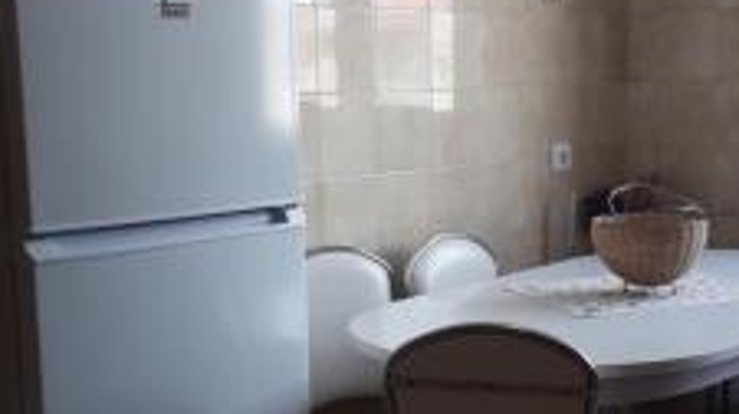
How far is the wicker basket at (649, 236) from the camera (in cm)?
284.8
